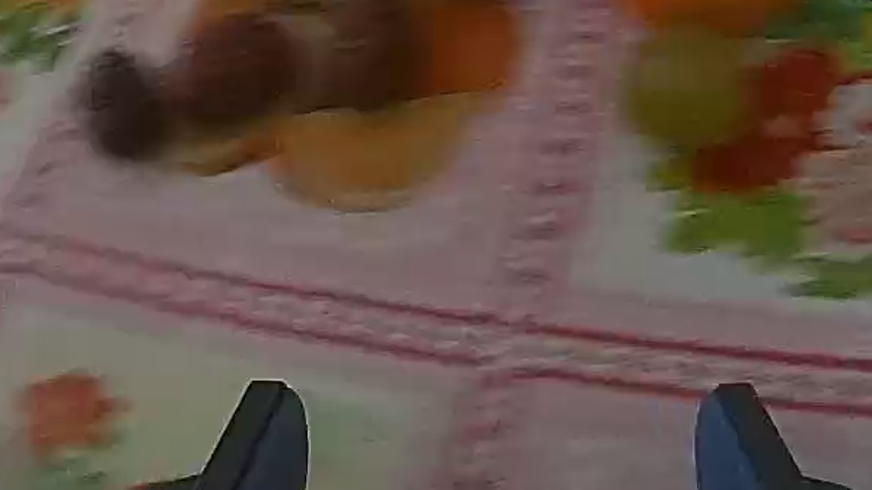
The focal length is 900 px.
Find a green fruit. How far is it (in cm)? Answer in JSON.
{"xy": [687, 91], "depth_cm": 15.5}
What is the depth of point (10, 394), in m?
0.166
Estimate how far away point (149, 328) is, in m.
0.169
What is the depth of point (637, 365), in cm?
14.6
